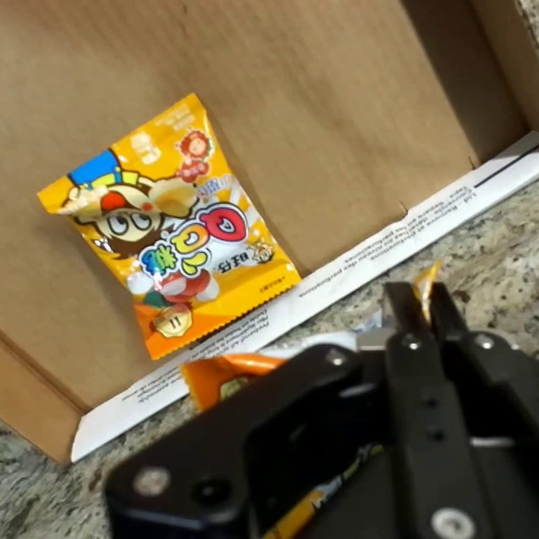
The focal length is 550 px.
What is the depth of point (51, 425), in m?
0.31
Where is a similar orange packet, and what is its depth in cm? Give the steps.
Position in the image: (168, 225)
Endpoints: (115, 144), (228, 321)
Size in pixels = √((228 − 115)² + (321 − 144)²) = 210 px
Actual size ≈ 11.0 cm
Distance = focal length × actual size ÷ size in pixels = 550 × 11.0 ÷ 210 = 28.8 cm
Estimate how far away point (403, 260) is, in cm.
28.6
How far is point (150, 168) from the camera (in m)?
0.27
